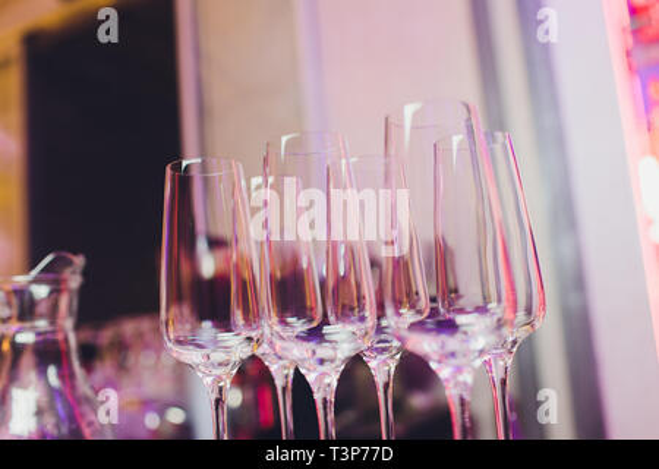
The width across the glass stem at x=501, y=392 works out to 1 centimeter.
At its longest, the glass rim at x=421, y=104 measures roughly 5 centimeters.
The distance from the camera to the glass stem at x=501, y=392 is 58 centimeters.
